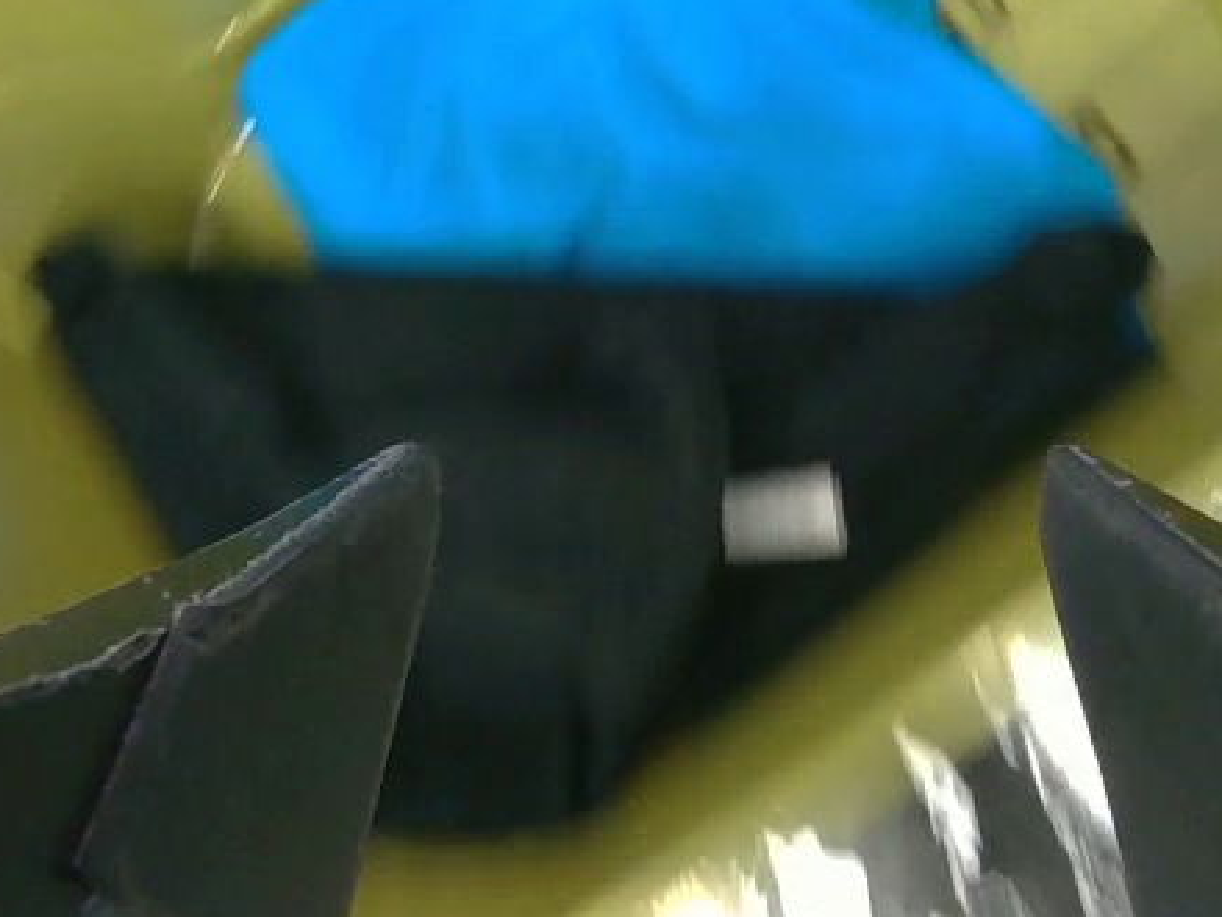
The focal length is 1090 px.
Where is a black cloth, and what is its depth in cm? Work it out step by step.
Position in the image: (590, 418)
Endpoints: (593, 286), (600, 800)
Size in the image = √((600 - 593)² + (800 - 286)²) = 514 px
Actual size ≈ 13.8 cm
Distance from the camera = focal length × actual size / size in the image = 1090 × 13.8 / 514 = 29.3 cm
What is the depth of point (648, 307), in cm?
31.4
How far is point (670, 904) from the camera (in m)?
0.204
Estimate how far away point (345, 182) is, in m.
0.341
